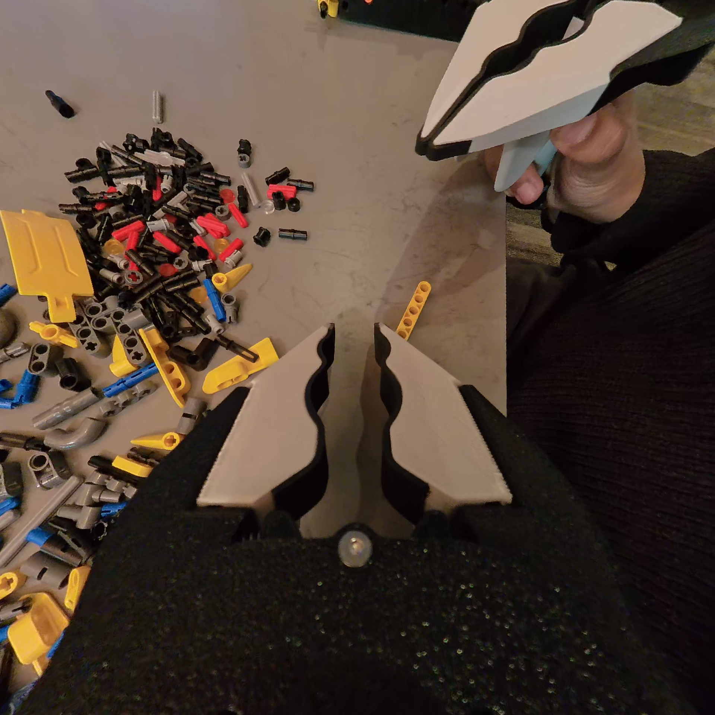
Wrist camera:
### Which is the more distant of the surface at column 156, row 412 and the surface at column 442, row 197? Answer in a sentence.
In terms of distance to the camera, between the surface at column 156, row 412 and the surface at column 442, row 197 the larger belongs to the surface at column 442, row 197.

### How far is the surface at column 162, row 77 located from the surface at column 337, row 502? Answer in a sentence.
The vector from the surface at column 162, row 77 to the surface at column 337, row 502 has a length of 28.7 cm.

### Which has the larger distance to the camera, the surface at column 337, row 502 or the surface at column 563, row 402? Answer in a sentence.
Given the surface at column 337, row 502 and the surface at column 563, row 402, the farther one from the lens is the surface at column 563, row 402.

### depth of the surface at column 188, row 60
Answer in a sentence.
Looking through the camera, the surface at column 188, row 60 is about 20.6 cm away.

